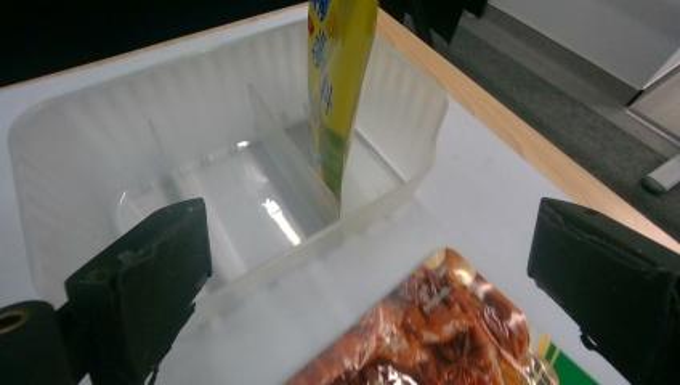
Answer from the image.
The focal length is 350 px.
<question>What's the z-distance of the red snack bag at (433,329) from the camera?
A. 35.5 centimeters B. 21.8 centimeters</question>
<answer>B. 21.8 centimeters</answer>
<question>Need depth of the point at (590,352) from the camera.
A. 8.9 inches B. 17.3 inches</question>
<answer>A. 8.9 inches</answer>
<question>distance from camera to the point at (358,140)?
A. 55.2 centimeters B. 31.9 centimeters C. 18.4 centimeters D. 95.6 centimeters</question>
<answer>B. 31.9 centimeters</answer>
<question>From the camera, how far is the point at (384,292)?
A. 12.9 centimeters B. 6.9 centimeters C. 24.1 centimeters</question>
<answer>C. 24.1 centimeters</answer>
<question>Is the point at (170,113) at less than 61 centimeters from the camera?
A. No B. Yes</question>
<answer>B. Yes</answer>
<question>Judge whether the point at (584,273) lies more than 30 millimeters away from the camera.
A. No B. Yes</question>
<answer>B. Yes</answer>
